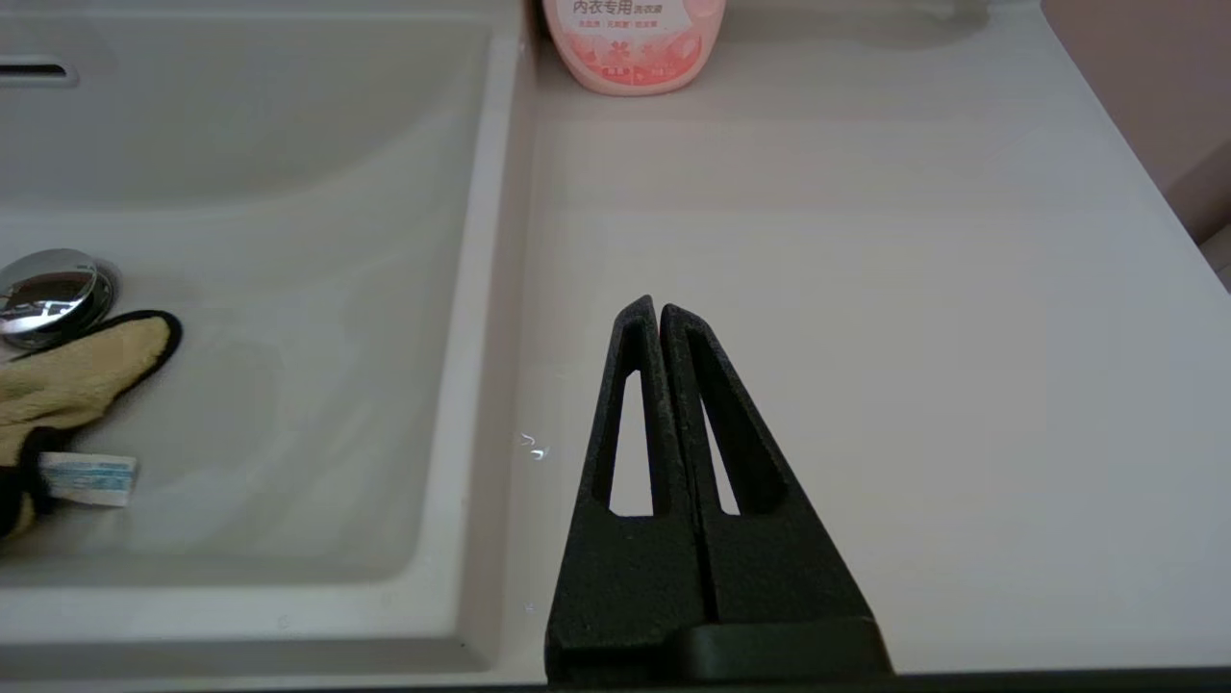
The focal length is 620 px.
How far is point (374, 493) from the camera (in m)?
0.293
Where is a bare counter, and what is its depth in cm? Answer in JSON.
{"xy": [866, 290], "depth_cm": 32.4}
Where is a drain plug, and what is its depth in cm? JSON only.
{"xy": [48, 290], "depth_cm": 37.9}
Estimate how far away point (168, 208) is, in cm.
41.6
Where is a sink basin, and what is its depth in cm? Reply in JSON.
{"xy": [288, 193], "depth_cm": 41.0}
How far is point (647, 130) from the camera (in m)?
0.384
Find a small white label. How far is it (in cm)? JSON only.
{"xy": [92, 479], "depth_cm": 32.2}
